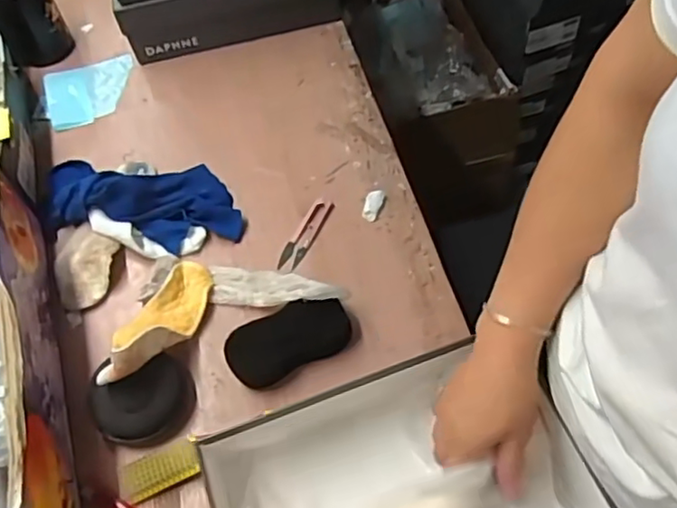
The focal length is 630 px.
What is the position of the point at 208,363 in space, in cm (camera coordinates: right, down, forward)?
(-13.5, 11.4, 64.9)

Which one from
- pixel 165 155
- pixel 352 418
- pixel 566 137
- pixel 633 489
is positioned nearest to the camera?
pixel 633 489

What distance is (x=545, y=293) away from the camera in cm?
47.5

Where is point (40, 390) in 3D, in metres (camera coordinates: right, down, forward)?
(-0.271, 0.124, 0.566)

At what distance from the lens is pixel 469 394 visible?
1.692ft

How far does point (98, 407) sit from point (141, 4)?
51.3 cm

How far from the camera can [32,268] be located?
647 millimetres

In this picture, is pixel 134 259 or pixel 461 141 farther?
pixel 461 141

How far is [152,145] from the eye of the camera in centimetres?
79.5

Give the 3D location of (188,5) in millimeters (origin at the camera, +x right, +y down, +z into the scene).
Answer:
(-196, -325, 817)

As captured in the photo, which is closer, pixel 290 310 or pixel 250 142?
pixel 290 310

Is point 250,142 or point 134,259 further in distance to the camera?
point 250,142

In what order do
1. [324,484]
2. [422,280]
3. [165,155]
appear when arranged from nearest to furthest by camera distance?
[324,484], [422,280], [165,155]

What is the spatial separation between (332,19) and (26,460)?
2.253 feet

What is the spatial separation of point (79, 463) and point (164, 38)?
0.552 meters

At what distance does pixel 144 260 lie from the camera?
2.352ft

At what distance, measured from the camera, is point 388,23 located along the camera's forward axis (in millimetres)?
1317

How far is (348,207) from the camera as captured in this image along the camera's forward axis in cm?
73.4

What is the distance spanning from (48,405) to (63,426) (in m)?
0.033

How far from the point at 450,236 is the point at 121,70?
51.4cm

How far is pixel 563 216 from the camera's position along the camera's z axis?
46.0cm

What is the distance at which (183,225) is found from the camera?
0.717m

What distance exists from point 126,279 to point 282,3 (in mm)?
425
